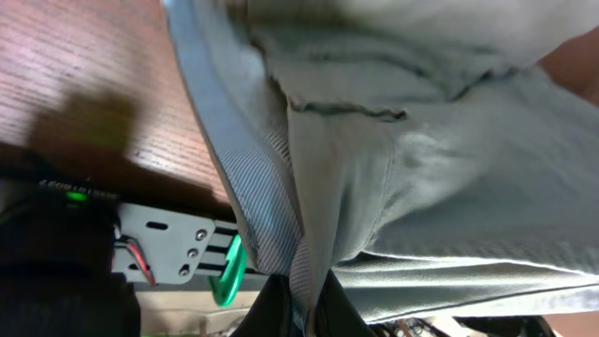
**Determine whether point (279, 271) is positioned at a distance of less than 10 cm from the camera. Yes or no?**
yes

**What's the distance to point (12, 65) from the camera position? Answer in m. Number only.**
0.179

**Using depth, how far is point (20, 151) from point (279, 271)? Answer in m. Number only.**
0.217

